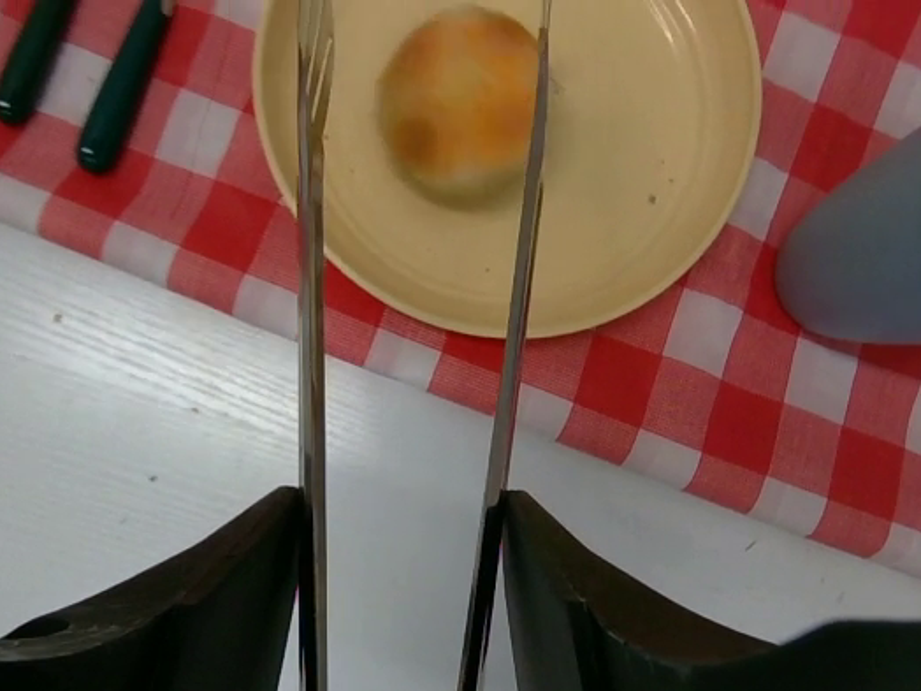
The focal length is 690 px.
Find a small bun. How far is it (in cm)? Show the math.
Position in the image: (456, 92)
Endpoints: (379, 95), (533, 109)
Size in the image = √((533 − 379)² + (109 − 95)²) = 155 px
Real size ≈ 5.9 cm
Distance = focal length × real size / size in the image = 690 × 5.9 / 155 = 26.3 cm
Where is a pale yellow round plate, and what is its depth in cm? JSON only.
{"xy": [654, 92], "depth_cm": 28.8}
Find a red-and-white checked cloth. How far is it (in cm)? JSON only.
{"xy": [842, 443], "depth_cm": 29.0}
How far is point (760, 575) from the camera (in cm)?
29.7
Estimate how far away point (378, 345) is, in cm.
27.9
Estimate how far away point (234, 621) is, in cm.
10.0
